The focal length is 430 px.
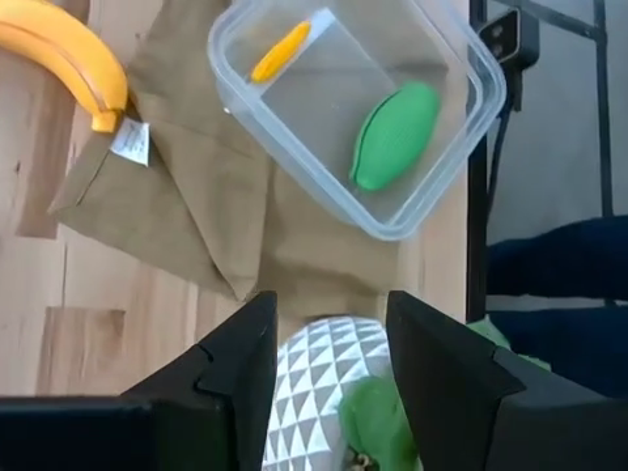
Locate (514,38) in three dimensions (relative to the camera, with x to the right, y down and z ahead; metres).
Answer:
(0.168, -0.165, 0.359)

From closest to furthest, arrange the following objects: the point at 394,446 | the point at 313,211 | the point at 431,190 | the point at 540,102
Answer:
the point at 394,446 < the point at 431,190 < the point at 313,211 < the point at 540,102

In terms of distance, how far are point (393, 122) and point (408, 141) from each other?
0.02 metres

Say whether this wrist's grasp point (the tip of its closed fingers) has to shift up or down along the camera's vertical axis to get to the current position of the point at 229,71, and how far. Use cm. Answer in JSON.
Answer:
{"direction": "up", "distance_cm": 11.0}

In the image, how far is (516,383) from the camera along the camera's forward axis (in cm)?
6.2

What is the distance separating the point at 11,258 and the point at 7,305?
2.7cm

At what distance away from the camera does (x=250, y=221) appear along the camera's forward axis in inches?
11.06

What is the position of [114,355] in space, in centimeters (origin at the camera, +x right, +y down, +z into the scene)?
(-12.3, 7.4, 25.5)

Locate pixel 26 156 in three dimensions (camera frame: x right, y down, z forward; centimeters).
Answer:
(-17.2, -4.7, 24.7)

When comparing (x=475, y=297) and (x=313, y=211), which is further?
(x=475, y=297)

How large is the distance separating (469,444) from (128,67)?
0.29 meters

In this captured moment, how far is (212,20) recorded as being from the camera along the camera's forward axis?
304 mm

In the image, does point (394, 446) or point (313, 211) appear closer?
point (394, 446)

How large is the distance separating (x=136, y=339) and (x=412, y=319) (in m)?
0.22

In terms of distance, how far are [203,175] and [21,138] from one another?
4.28 inches

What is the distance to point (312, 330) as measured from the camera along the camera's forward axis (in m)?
0.29

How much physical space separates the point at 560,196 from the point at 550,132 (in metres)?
0.27

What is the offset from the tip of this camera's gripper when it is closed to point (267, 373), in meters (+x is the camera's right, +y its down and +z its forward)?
(-0.016, 0.008, -0.025)

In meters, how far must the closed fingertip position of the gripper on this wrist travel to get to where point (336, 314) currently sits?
0.21

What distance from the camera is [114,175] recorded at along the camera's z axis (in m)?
0.27

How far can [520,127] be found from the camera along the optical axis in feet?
5.56

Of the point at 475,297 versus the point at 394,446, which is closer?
the point at 394,446

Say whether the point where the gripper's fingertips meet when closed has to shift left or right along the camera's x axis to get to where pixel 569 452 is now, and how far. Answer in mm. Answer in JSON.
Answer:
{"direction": "right", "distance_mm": 21}

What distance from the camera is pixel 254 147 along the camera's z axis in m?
0.30

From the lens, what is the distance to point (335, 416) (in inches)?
8.41

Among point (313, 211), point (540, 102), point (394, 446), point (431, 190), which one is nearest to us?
point (394, 446)

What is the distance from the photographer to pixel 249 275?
28.3 centimetres
